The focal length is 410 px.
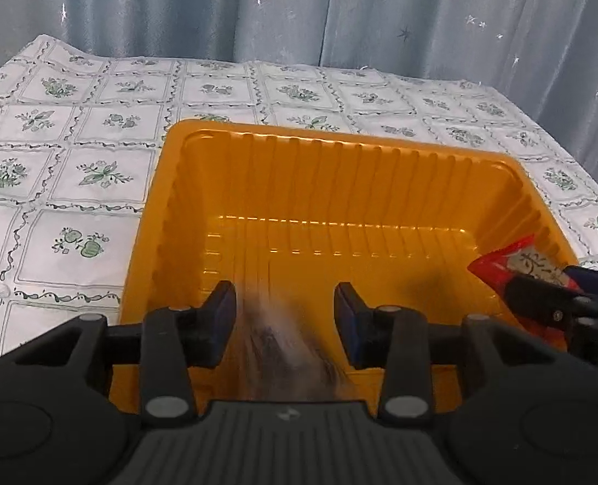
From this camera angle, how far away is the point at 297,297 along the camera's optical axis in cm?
26.2

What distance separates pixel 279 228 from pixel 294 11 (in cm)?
37.3

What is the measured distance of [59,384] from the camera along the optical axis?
0.063m

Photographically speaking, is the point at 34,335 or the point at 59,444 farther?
the point at 34,335

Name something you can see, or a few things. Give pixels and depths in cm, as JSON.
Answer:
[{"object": "orange tray", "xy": [341, 151], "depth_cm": 27.7}, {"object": "dark packet", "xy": [279, 344], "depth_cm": 23.4}]

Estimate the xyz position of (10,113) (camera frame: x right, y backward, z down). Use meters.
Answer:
(-0.313, -0.346, -0.130)

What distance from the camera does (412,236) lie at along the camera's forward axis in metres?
0.317

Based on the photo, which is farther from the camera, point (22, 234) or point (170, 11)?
point (170, 11)

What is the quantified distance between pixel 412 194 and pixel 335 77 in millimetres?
307

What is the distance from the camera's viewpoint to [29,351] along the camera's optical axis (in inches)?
2.92

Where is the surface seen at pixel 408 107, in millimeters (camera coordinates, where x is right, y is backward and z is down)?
(143, -496, -172)

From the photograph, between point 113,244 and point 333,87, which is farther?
point 333,87

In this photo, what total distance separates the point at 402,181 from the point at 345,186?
0.145 feet

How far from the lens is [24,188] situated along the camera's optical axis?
0.281 m

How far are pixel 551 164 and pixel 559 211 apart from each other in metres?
0.105

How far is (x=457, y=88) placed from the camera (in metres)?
0.593

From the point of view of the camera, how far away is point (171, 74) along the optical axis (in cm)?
47.3

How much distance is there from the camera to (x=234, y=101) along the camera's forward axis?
1.436ft
